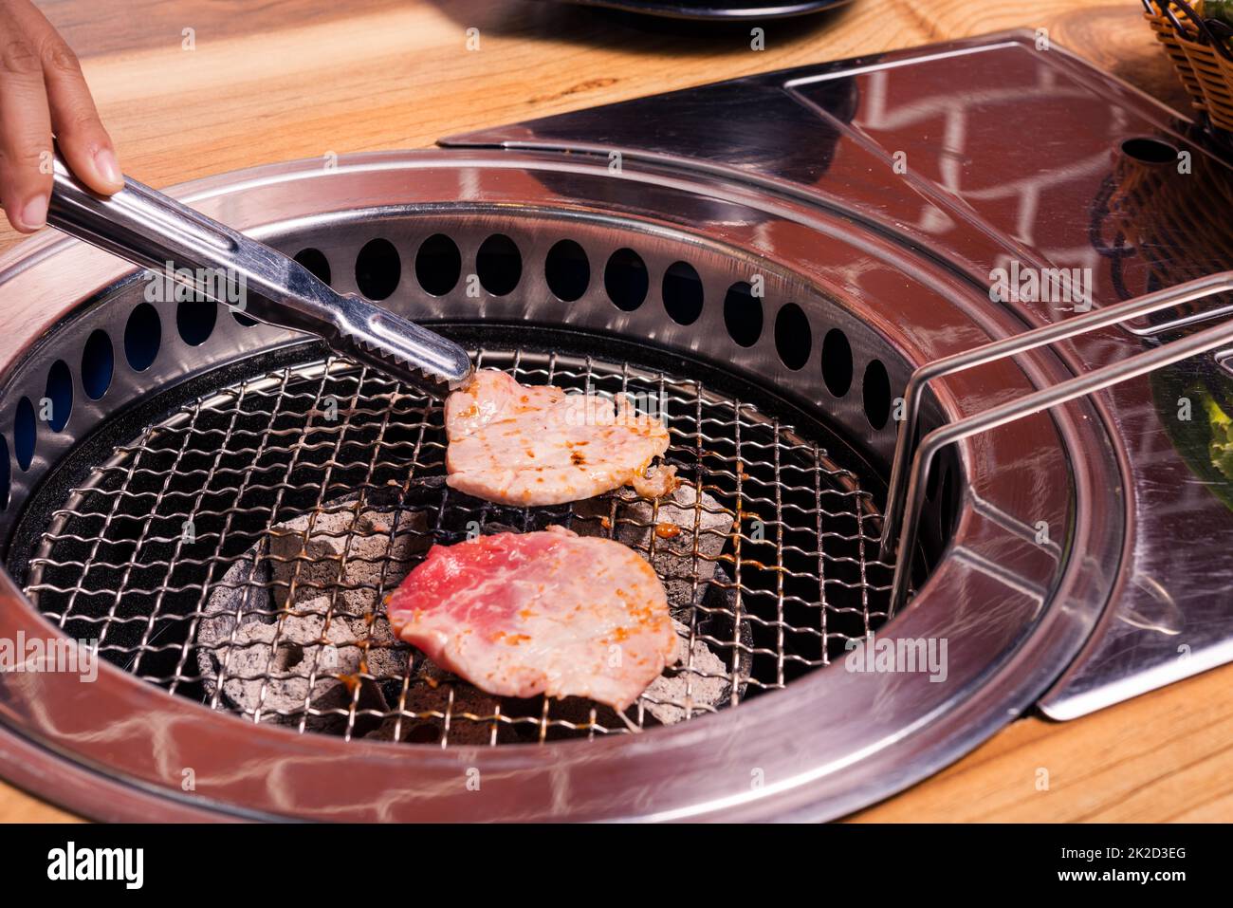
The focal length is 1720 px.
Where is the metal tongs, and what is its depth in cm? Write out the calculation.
Location: (258, 274)
Opposite edges: (54, 185), (469, 378)
Size in the image = √((469 − 54)² + (378 − 185)²) = 458 px
Actual size ≈ 14.2 cm
Distance from the camera = focal length × actual size / size in the image = 1720 × 14.2 / 458 = 53.3 cm
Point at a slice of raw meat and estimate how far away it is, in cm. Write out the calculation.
Location: (541, 616)
Opposite edges: (390, 599), (673, 633)
Size in the image = √((673 − 390)² + (633 − 599)²) = 285 px
Actual size ≈ 8.9 cm
Distance from the camera = focal length × actual size / size in the image = 1720 × 8.9 / 285 = 53.7 cm
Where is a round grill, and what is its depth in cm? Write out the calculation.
Location: (364, 504)
Opposite edges: (31, 559), (875, 546)
Size in the image = √((875 − 31)² + (559 − 546)²) = 844 px
Actual size ≈ 29.4 cm
Distance from the camera = focal length × actual size / size in the image = 1720 × 29.4 / 844 = 59.9 cm
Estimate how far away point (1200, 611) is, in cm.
48.5
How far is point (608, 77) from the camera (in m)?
0.733
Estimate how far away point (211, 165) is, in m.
0.656
